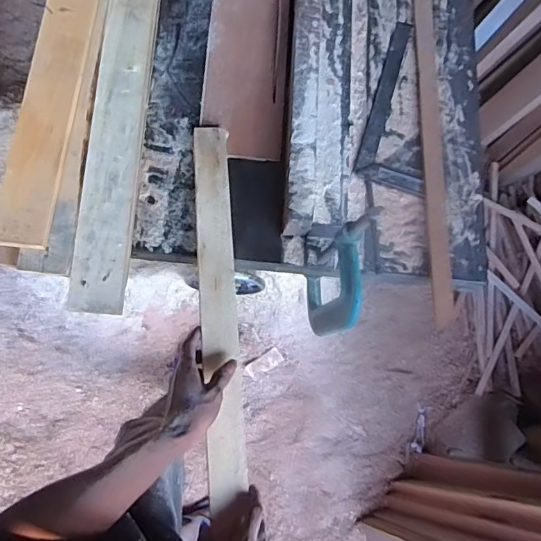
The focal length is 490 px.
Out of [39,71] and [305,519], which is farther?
[305,519]

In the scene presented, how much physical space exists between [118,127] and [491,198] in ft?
4.274

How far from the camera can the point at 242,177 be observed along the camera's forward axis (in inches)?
29.81

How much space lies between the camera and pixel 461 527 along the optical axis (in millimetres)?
1166

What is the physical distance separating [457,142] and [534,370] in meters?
0.960

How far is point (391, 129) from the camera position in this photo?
2.692ft

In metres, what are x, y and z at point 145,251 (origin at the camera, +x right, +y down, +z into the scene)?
(-0.189, -0.028, 0.710)

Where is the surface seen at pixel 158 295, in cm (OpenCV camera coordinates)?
(-29.8, 6.5, 125.1)

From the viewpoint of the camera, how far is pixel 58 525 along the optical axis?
434 mm

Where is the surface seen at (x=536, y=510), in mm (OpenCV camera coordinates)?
(534, 487, 1044)

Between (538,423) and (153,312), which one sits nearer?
(153,312)

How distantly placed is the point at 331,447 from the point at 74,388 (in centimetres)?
72.4

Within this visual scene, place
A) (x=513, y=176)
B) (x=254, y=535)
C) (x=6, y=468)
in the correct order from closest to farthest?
(x=254, y=535), (x=6, y=468), (x=513, y=176)

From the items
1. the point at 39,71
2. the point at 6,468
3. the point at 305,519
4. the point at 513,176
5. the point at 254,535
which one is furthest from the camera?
the point at 513,176

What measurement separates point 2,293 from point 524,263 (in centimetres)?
150.5

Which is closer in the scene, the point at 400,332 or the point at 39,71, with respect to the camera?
the point at 39,71

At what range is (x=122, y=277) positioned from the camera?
65.8 centimetres

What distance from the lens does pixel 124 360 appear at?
1.275 m

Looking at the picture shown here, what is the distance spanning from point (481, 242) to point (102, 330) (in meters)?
0.897

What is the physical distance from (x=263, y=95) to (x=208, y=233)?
0.270m

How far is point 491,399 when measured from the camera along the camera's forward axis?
1498 millimetres

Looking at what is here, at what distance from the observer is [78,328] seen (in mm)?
1214

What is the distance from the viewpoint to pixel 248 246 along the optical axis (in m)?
0.723
